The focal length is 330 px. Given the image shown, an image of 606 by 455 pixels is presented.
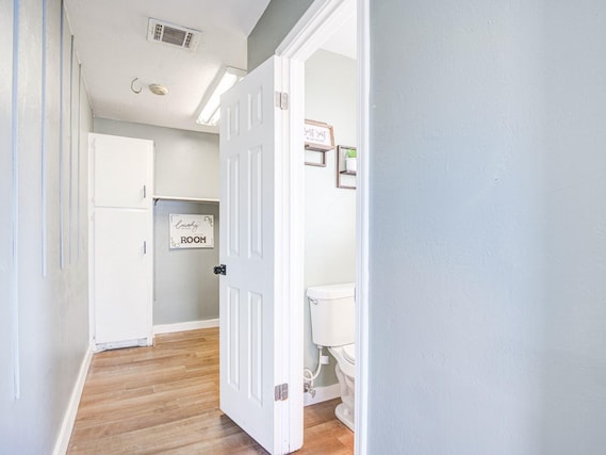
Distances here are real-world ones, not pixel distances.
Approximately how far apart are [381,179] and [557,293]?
538 millimetres

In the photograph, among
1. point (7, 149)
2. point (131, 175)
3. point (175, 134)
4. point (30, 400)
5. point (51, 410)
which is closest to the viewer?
point (7, 149)

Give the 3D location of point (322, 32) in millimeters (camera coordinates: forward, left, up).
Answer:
(1486, -86, 879)

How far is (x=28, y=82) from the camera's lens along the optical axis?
114 cm

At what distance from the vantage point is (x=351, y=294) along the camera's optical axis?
2167 millimetres

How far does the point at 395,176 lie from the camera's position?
0.95 metres

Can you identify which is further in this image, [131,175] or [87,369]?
[131,175]

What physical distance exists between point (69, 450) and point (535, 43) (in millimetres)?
2556

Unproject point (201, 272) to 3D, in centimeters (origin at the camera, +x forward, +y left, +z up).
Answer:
(411, 125, -56)

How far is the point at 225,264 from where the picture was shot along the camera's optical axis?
2070 millimetres

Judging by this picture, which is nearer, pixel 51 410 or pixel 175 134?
pixel 51 410

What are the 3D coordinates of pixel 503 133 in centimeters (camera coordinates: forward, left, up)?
(68, -42, 20)

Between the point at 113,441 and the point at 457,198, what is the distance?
2.19m

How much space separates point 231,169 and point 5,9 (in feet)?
3.92

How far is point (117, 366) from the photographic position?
2.93 m

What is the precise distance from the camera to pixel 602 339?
53 centimetres

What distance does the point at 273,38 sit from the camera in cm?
184

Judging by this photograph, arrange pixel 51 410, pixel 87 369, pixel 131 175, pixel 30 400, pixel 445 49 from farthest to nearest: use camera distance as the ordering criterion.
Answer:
1. pixel 131 175
2. pixel 87 369
3. pixel 51 410
4. pixel 30 400
5. pixel 445 49

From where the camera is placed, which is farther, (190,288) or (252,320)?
(190,288)

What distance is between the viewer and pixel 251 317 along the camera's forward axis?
1844 millimetres

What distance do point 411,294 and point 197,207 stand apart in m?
3.60

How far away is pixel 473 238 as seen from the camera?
0.74m

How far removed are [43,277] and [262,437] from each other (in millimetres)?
1306
